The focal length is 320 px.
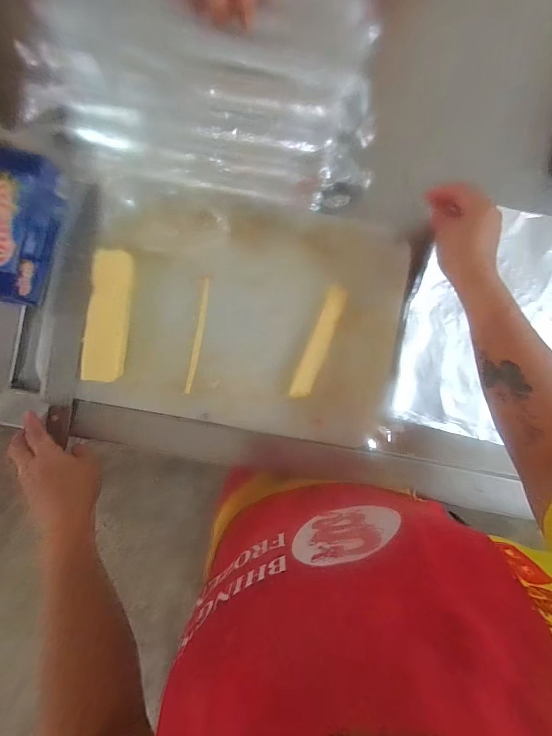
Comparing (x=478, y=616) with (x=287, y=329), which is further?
(x=287, y=329)

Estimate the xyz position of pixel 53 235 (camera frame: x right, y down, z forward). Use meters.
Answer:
(-0.274, -0.163, 0.392)

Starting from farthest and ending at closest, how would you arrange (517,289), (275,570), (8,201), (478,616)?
(517,289) > (8,201) > (275,570) > (478,616)

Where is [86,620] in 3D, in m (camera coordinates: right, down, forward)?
(-0.193, 0.257, 0.323)

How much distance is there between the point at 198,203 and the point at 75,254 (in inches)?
6.59

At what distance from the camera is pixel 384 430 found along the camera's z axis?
0.433 m

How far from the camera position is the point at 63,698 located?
29.3cm

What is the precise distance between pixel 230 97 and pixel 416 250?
29.2 cm

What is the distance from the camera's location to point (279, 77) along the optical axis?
37.4 cm

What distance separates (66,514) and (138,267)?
0.949 ft

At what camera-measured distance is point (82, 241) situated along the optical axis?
0.401 meters

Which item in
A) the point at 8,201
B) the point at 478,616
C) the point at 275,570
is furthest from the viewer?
the point at 8,201

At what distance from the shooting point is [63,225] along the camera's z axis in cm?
39.4

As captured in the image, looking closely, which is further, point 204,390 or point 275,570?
point 204,390

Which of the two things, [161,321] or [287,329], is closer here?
[161,321]

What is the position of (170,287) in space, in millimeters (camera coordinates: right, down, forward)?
(-132, -101, 398)

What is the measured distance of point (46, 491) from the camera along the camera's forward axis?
13.43 inches

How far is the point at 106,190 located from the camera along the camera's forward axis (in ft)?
1.307

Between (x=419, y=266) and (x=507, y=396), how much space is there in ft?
0.651

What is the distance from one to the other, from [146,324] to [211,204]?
0.171 m

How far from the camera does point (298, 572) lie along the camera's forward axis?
222mm

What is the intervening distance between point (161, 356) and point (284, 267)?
0.669ft

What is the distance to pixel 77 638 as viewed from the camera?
0.315 metres
